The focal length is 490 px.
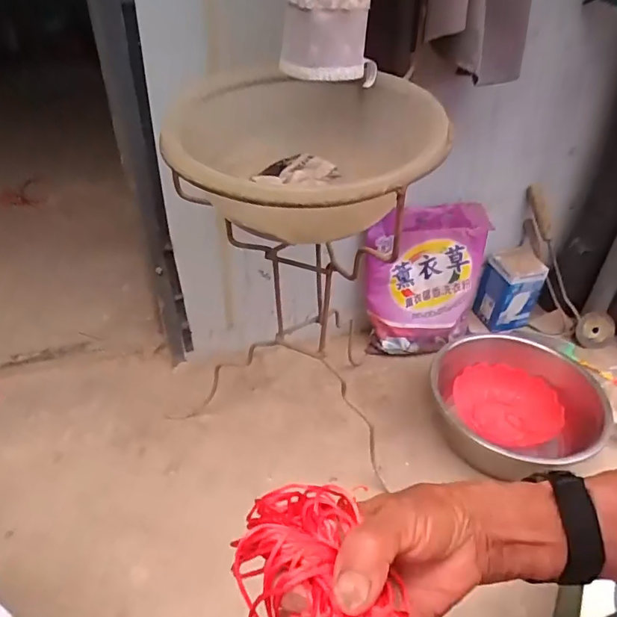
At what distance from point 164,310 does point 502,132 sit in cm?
77.2

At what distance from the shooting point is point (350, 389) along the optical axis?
1025mm

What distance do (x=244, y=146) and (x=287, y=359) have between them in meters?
0.503

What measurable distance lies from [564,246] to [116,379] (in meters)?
1.061

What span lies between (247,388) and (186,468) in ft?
0.683

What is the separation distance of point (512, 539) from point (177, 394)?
2.767ft

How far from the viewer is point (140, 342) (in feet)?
3.637

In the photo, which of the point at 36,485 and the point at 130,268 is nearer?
the point at 36,485

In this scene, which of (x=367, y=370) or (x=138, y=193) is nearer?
(x=138, y=193)

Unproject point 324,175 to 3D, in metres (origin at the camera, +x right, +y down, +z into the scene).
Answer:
(0.023, -0.194, 0.712)

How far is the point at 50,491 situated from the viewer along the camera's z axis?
85.5cm

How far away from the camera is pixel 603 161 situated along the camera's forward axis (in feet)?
3.308

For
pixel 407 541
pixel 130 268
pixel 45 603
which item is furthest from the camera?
pixel 130 268

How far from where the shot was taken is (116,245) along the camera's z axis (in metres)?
1.271

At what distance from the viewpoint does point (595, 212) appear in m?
1.093

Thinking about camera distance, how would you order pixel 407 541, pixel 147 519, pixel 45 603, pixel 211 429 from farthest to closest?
pixel 211 429, pixel 147 519, pixel 45 603, pixel 407 541

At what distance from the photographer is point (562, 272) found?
3.841ft

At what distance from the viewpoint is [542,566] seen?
29.5 cm

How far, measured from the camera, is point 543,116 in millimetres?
1030

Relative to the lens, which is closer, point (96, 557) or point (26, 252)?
point (96, 557)

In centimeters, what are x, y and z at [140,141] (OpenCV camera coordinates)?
(-28.2, -27.9, 82.0)

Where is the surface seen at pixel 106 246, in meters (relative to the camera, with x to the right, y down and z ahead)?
(-0.534, -0.165, 1.294)

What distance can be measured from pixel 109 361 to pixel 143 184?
41.5cm
